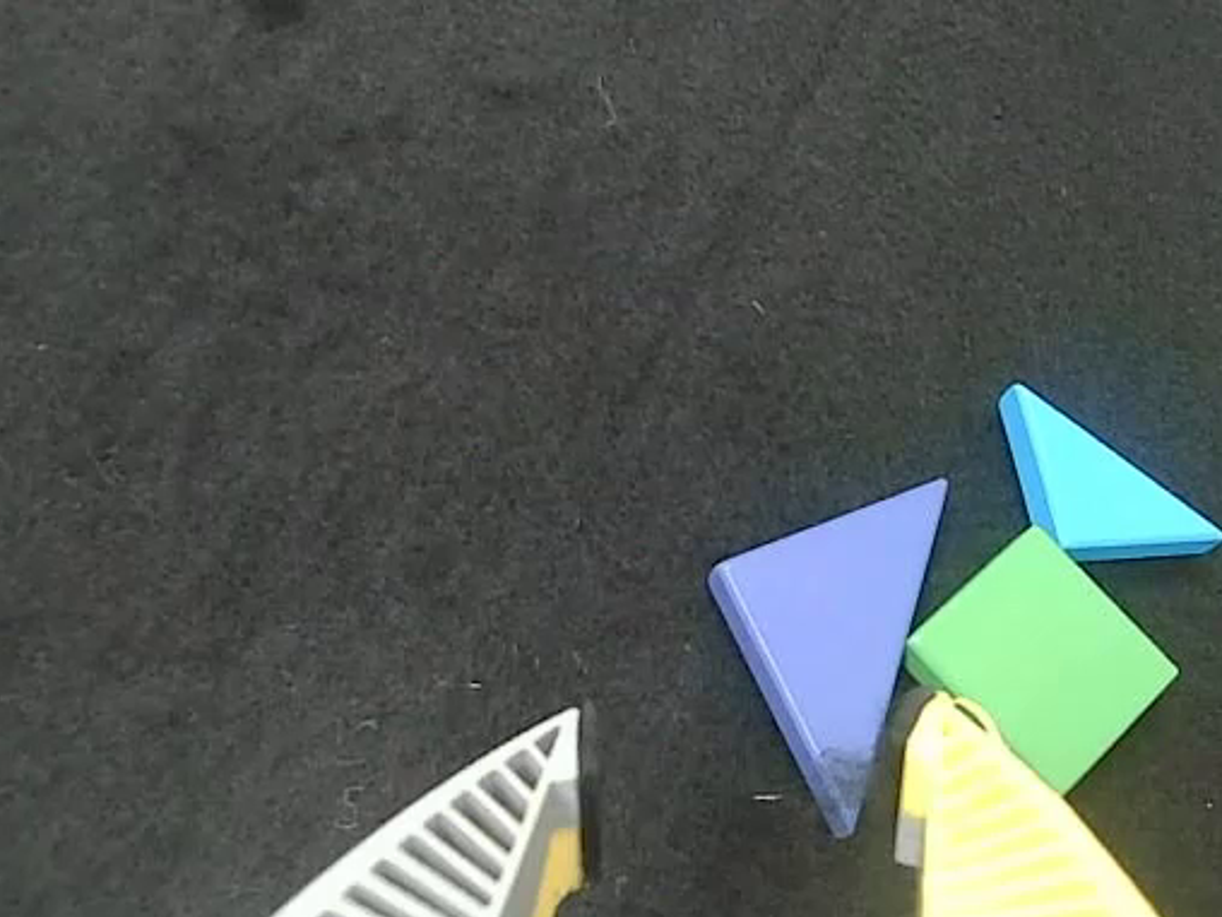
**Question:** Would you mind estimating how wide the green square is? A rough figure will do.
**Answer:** 3cm

